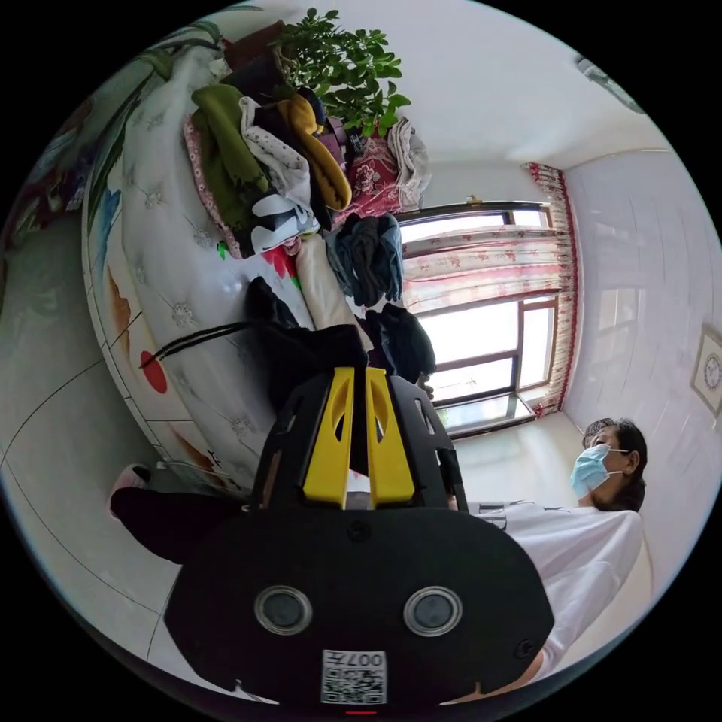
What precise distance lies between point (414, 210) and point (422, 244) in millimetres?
323

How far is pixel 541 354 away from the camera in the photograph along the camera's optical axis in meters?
2.180

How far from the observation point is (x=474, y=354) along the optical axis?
230.1 cm

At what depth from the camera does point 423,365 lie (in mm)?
1003

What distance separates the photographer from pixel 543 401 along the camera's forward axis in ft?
7.195

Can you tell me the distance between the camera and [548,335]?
6.640 ft

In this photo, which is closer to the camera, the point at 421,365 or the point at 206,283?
the point at 206,283

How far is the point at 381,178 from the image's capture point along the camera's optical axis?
803 millimetres

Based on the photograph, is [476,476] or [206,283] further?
[476,476]

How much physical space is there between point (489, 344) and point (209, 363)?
2.566 m

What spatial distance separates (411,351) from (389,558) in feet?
3.037

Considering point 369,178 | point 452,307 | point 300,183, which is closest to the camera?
point 300,183

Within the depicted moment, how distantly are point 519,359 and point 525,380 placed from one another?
1.489 feet

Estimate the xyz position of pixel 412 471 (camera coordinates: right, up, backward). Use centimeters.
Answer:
(1.7, -3.6, -6.9)

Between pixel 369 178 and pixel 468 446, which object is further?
pixel 468 446

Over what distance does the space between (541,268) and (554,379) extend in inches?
63.40

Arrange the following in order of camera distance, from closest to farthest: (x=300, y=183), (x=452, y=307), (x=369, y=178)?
1. (x=300, y=183)
2. (x=369, y=178)
3. (x=452, y=307)

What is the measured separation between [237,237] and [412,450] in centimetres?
35.5

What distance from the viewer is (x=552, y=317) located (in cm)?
187.4

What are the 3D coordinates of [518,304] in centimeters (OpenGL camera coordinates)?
(164.1, 68.4, -185.2)

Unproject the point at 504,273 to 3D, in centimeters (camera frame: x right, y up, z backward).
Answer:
(126.6, 86.1, -156.6)

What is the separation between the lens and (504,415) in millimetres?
2380

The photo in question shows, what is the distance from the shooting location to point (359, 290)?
2.870 ft
